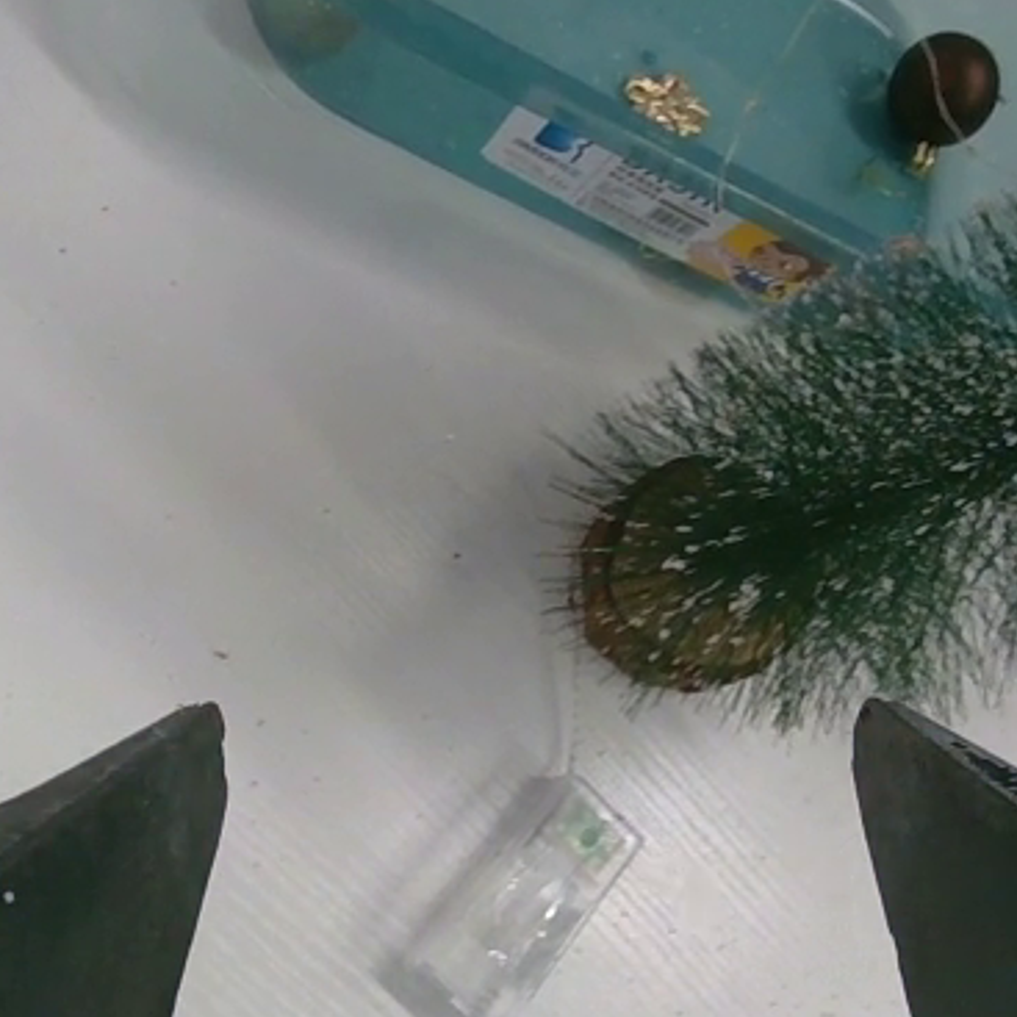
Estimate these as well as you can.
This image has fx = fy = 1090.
Prompt: Toward the tree: does the brown faceted ball ornament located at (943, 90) go closer to the camera or farther from the camera?
Response: Closer.

Prompt: Is the brown faceted ball ornament too wide for fingers limited to a 0.02m opening?
Response: Yes.

Prompt: To place the tree at the brown faceted ball ornament, would a person move it down or up in the picture?
Response: Up.

